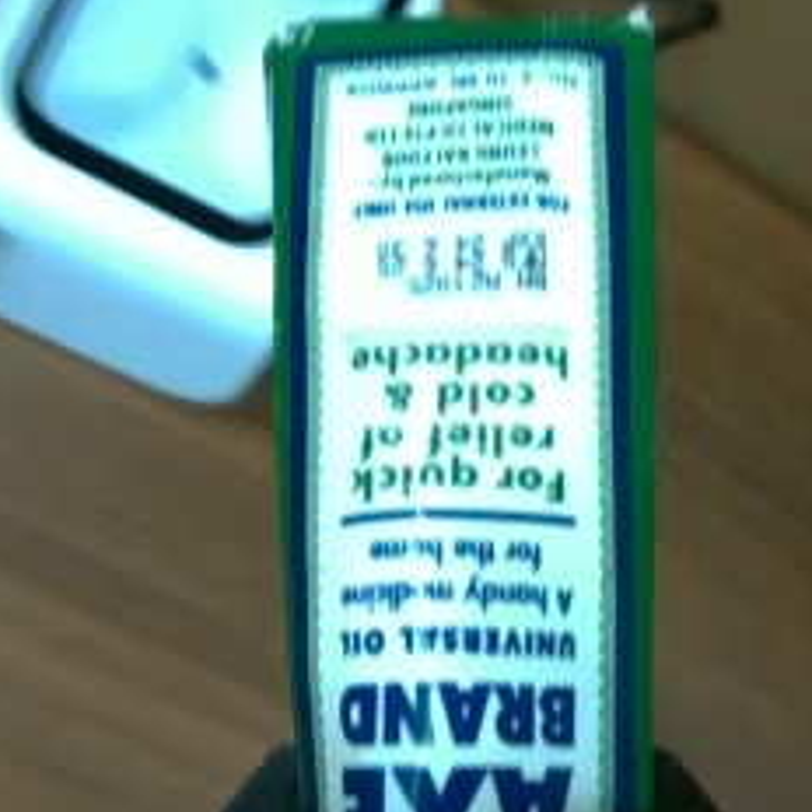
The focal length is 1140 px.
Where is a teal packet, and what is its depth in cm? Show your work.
Position in the image: (467, 166)
Endpoints: (285, 519), (652, 519)
Size in the image = 652 - 285 = 367 px
Physical size: about 2.5 cm
Depth = focal length * physical size / size in the image = 1140 * 2.5 / 367 = 7.8 cm
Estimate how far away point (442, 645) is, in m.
0.07
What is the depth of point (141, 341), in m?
0.29
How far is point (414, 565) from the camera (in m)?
0.08
